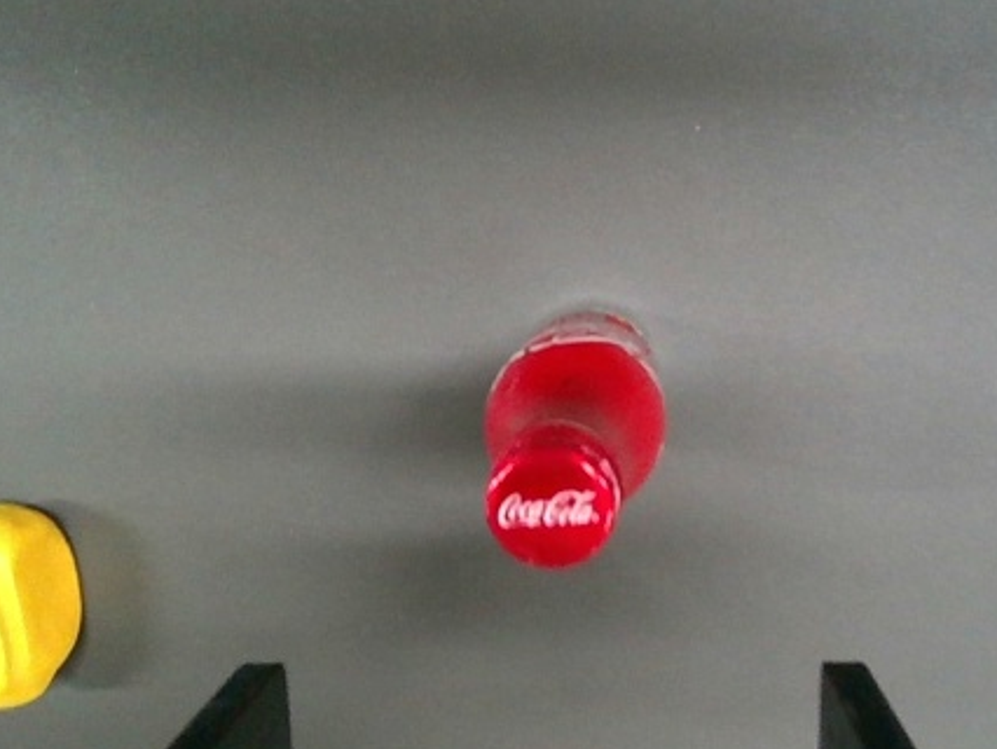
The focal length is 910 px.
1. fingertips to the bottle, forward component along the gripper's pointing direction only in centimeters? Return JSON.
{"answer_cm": 2.9}
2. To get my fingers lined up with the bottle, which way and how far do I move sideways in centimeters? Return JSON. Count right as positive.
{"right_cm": 0.4}
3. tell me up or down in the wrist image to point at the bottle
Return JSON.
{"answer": "up"}
